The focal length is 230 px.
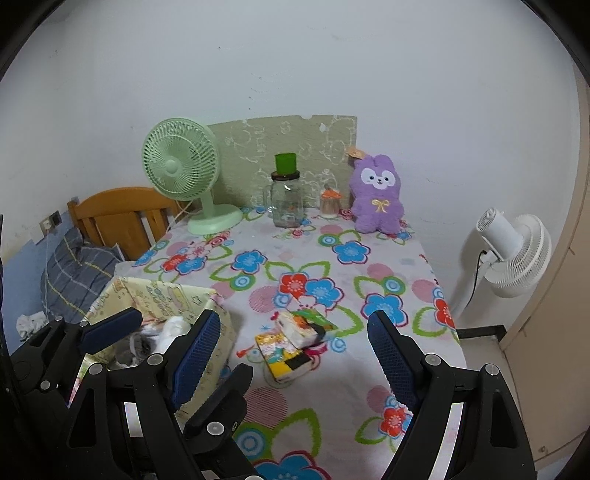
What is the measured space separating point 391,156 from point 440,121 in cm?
20.2

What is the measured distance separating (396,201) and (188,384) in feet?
1.890

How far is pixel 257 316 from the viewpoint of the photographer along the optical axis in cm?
35.3

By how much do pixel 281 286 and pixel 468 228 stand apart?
2.292 ft

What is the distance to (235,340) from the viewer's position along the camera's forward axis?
1.030ft

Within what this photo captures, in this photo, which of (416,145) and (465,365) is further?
(416,145)

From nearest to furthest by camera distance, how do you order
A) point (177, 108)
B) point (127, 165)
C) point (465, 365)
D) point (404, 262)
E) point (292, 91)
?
point (465, 365)
point (404, 262)
point (292, 91)
point (177, 108)
point (127, 165)

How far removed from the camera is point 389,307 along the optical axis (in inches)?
13.67

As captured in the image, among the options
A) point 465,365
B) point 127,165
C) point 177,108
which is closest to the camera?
point 465,365

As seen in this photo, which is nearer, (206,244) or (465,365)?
(465,365)

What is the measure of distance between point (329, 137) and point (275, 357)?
56.6cm

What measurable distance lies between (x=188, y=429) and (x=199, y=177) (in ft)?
1.668

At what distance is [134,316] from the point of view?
133 mm

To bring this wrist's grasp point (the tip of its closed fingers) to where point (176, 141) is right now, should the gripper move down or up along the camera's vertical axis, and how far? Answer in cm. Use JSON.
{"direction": "up", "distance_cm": 28.3}

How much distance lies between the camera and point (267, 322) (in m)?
0.341

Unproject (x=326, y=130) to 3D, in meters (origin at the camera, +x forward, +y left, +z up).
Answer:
(0.565, -0.093, 0.343)

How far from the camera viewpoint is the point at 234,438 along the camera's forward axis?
19.0 cm

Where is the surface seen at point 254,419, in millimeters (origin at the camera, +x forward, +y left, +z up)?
(213, 45, -195)

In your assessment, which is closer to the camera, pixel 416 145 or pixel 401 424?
pixel 401 424

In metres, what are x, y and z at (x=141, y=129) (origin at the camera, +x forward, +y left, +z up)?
(0.609, 0.561, 0.457)

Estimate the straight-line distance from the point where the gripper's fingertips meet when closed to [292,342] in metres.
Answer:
0.157

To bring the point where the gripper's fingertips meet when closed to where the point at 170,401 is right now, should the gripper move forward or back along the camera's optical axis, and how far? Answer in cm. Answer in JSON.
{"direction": "back", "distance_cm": 7.4}

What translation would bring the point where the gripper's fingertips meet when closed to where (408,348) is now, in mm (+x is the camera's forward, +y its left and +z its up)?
(-50, -46, -3)

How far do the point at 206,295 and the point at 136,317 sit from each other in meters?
0.130

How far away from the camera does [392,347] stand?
8.4 centimetres

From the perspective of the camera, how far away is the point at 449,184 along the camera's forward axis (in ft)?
1.865

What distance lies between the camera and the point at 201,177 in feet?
1.557
